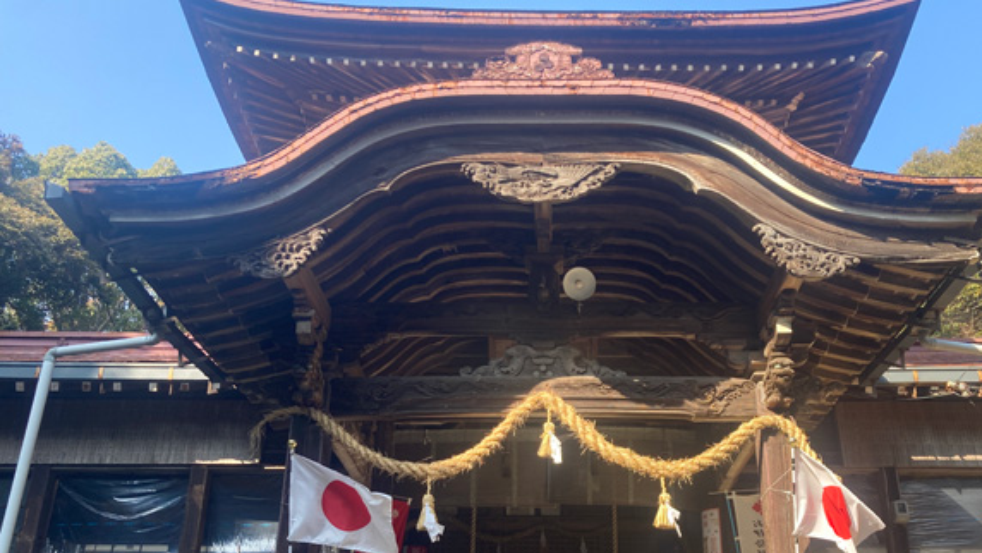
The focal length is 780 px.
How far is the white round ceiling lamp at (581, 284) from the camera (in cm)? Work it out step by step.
Endpoints: (579, 266), (579, 302)
Real size ≈ 33.0 cm
Apparent size = 302 - 266 = 36 px
Depth = focal length · real size / apparent size = 780 · 33.0 / 36 = 715.0 cm
